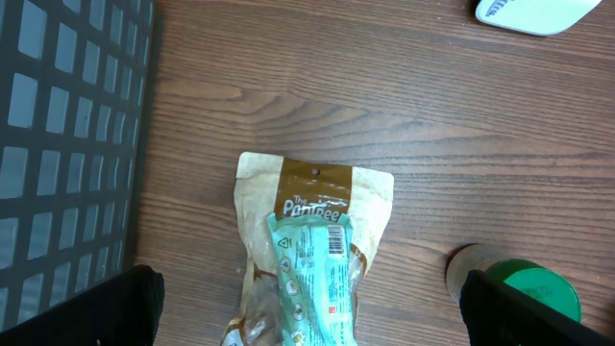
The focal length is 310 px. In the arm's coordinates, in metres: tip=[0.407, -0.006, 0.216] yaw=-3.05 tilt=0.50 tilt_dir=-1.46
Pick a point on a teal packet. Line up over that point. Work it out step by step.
Teal packet: at (310, 238)
Where the gripper would land: (308, 220)
Offset right in the picture ≈ 0.002 m
Offset up in the picture ≈ -0.015 m
Picture right, in the arm's axes = (cos(yaw), sin(yaw)) = (cos(-3.05), sin(-3.05)) = (-0.996, -0.091)
Picture up, in the arm's axes = (-sin(yaw), cos(yaw)) = (0.091, -0.996)
Move = offset right × picture right + offset up × picture up = 0.002 × (-0.996, -0.091) + (-0.015) × (0.091, -0.996) = (-0.003, 0.015) m
Target = tip + move = (0.407, -0.006) + (-0.003, 0.015) = (0.404, 0.009) m
Distance to move = √((-0.003)² + 0.015²) = 0.015 m
Lined up to begin with (within 0.02 m)? 0.015 < 0.02, so yes
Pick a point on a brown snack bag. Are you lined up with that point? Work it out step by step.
Brown snack bag: at (289, 187)
Where the gripper would land: (308, 220)
Offset right in the picture ≈ -0.019 m
Offset up in the picture ≈ 0.028 m
Picture right, in the arm's axes = (cos(yaw), sin(yaw)) = (cos(-3.05), sin(-3.05)) = (-0.996, -0.091)
Picture up, in the arm's axes = (-sin(yaw), cos(yaw)) = (0.091, -0.996)
Move = offset right × picture right + offset up × picture up = -0.019 × (-0.996, -0.091) + 0.028 × (0.091, -0.996) = (0.021, -0.026) m
Target = tip + move = (0.407, -0.006) + (0.021, -0.026) = (0.428, -0.032) m
Distance to move = √(0.021² + (-0.026)²) = 0.033 m
Lined up (within 0.02 m)? 0.033 ≥ 0.02, so no
